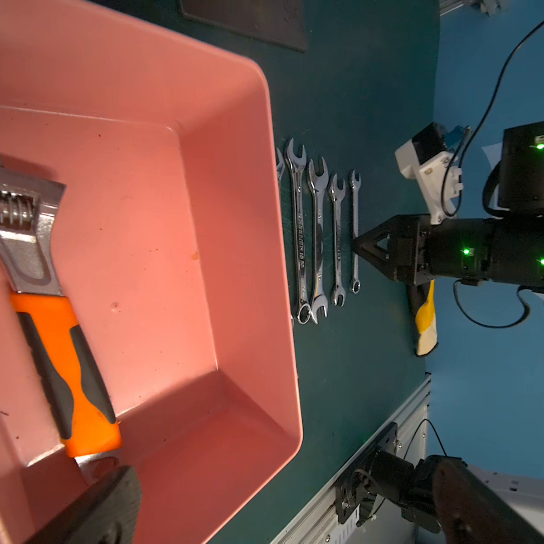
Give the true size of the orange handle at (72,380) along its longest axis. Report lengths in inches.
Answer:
3.7 inches
